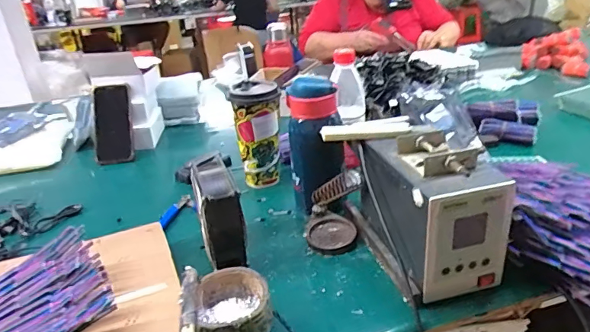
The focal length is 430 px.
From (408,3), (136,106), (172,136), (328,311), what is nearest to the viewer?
(328,311)

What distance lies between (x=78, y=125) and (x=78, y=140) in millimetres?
34

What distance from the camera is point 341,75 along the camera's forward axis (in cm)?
68.0

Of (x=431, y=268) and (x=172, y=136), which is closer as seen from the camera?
(x=431, y=268)

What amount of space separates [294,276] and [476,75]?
918 millimetres

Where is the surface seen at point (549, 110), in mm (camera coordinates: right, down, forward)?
(587, -128, 999)

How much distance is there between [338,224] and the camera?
61.3 cm

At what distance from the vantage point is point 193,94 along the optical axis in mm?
1042

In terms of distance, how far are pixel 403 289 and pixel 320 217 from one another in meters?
0.171

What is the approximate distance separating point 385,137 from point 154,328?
35.0 centimetres

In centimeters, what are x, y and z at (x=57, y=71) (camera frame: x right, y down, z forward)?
(-116.8, -46.7, 212.7)

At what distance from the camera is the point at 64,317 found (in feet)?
1.327

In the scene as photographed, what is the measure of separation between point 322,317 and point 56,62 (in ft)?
7.241

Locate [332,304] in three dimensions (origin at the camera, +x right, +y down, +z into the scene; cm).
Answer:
(4.3, 15.6, 48.9)

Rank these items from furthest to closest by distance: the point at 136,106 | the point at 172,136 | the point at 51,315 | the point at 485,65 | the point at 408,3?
the point at 408,3
the point at 485,65
the point at 172,136
the point at 136,106
the point at 51,315

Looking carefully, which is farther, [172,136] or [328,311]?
[172,136]

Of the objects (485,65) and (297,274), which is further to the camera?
(485,65)

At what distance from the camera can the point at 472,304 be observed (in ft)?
1.540

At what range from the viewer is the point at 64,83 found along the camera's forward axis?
2.118 m

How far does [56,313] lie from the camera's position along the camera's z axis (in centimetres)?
41.3

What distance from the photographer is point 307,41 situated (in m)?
1.742

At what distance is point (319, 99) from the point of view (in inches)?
23.33

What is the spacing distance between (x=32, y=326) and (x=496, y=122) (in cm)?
81.6
